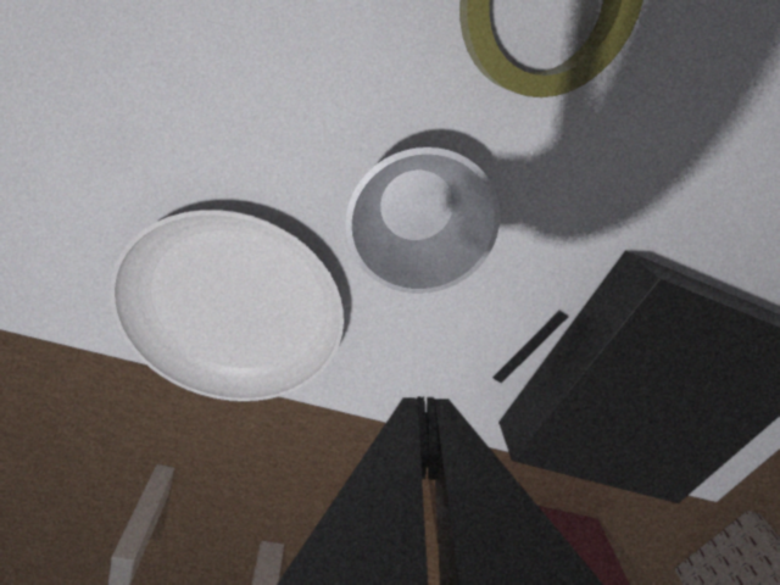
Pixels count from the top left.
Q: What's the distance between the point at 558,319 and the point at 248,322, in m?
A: 0.268 meters
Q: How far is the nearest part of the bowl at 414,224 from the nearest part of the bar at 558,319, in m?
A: 0.120 meters
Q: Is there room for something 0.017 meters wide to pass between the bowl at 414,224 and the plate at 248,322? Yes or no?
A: yes
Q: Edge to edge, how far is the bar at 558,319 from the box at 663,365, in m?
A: 0.007 meters
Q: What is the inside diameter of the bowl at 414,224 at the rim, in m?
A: 0.094 meters
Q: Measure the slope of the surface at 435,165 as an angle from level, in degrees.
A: 62 deg
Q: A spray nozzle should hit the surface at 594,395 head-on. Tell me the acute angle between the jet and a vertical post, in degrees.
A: 0 deg
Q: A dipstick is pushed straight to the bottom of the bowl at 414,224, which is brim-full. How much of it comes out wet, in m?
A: 0.040 meters
